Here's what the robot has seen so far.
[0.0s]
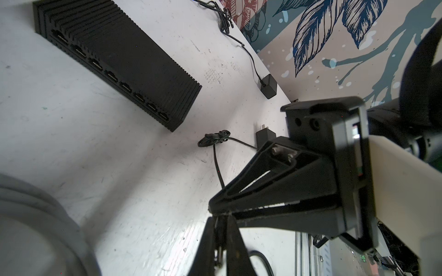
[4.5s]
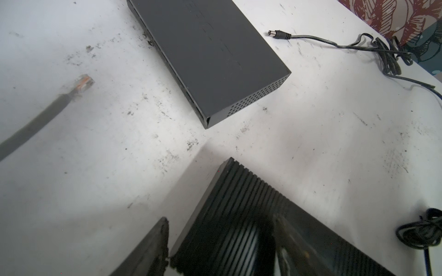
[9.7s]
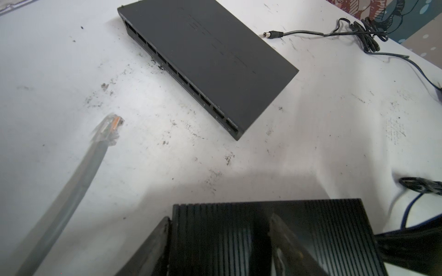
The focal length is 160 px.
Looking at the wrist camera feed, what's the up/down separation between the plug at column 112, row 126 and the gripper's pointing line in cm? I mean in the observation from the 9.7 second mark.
up by 4.2

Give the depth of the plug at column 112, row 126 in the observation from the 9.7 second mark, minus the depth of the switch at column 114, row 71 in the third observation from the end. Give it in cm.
-2.7

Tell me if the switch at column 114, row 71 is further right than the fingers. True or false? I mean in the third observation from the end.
false

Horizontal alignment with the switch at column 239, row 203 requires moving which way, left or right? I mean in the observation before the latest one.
right

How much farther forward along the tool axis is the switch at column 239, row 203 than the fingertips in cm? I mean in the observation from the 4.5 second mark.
0.6

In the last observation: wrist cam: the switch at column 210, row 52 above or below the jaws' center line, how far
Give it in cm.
up by 8.7

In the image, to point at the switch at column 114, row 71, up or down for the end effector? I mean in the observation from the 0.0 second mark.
up

